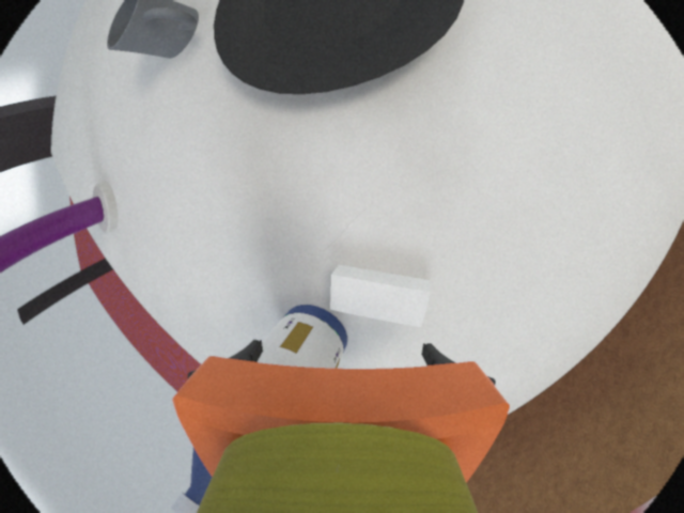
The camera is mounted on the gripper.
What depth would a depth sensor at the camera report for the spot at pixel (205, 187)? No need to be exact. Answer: About 206 millimeters.
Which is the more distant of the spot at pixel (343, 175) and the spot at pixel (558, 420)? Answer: The spot at pixel (558, 420).
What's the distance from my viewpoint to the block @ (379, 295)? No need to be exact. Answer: About 173 millimeters.
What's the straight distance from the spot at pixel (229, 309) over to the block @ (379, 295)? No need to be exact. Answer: About 182 millimeters.
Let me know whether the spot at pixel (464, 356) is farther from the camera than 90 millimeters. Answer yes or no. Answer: Yes.
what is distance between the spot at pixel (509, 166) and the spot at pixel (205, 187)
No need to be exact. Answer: About 254 millimeters.
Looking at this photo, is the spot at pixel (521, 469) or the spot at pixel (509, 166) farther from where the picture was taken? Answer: The spot at pixel (521, 469).
